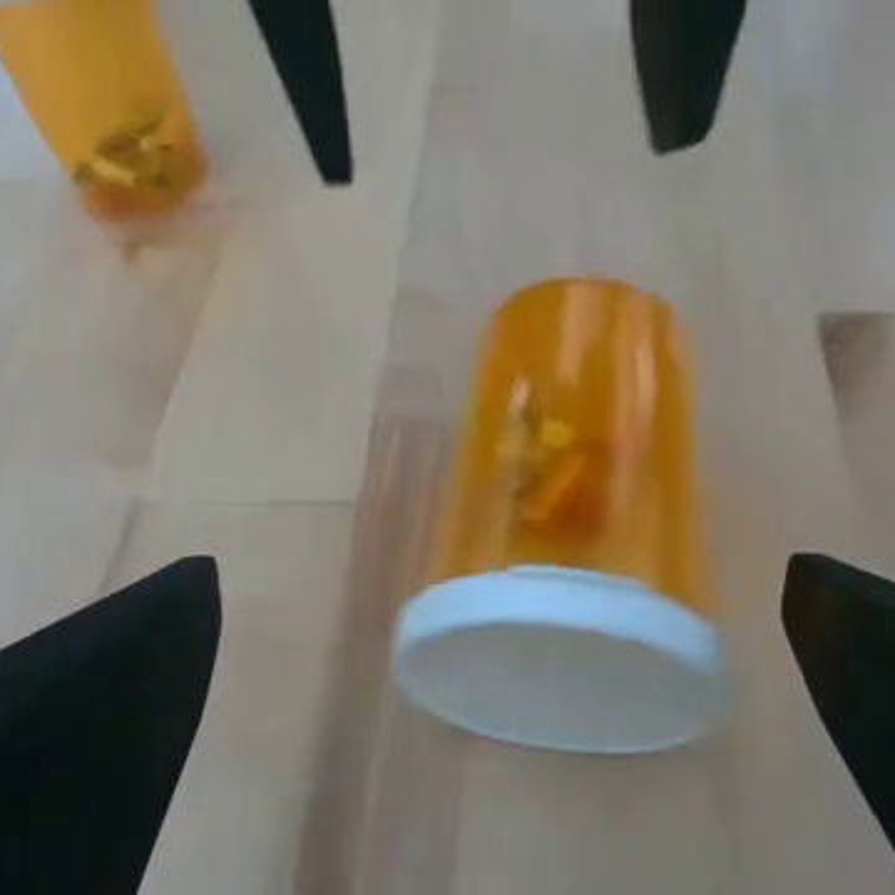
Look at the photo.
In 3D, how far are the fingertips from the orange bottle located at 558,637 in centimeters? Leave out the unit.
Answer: 1.3
